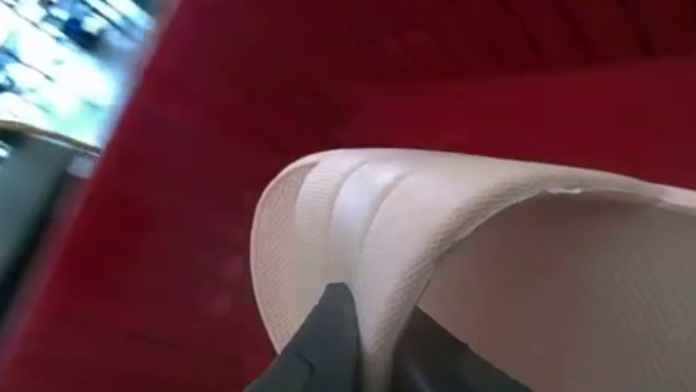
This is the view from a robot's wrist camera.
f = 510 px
[INFO] range to point (28, 194): 29.9 in
[INFO] point (688, 13) depth estimate: 10.4 in
[INFO] depth reading for point (325, 13): 16.0 in
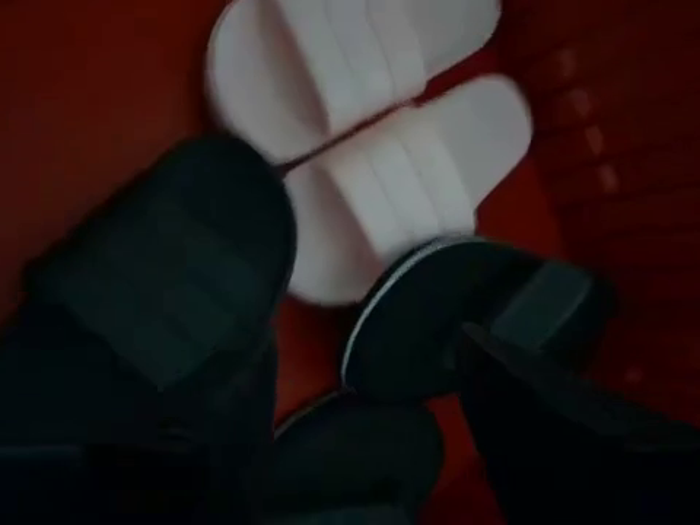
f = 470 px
[INFO] range to point (9, 187): 8.6 in
[INFO] point (490, 172) depth estimate: 13.7 in
[INFO] depth reading for point (349, 296): 11.5 in
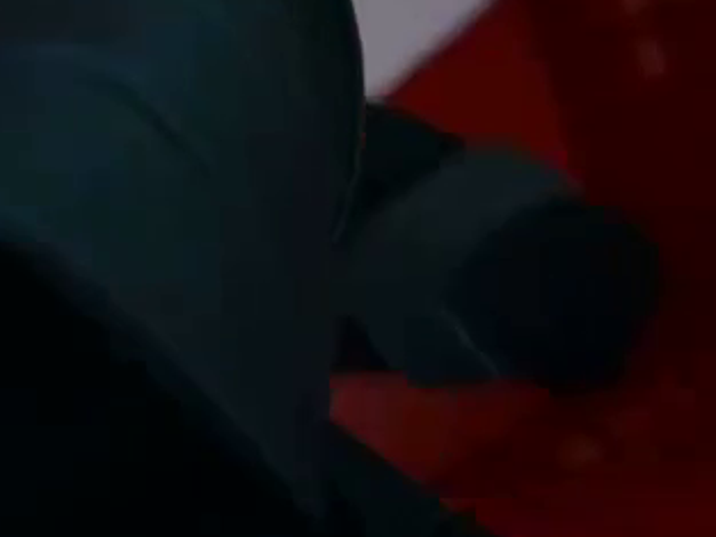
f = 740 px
[INFO] range to point (431, 444): 14.5 in
[INFO] point (616, 453) depth estimate: 12.4 in
[INFO] depth reading for point (435, 138): 11.9 in
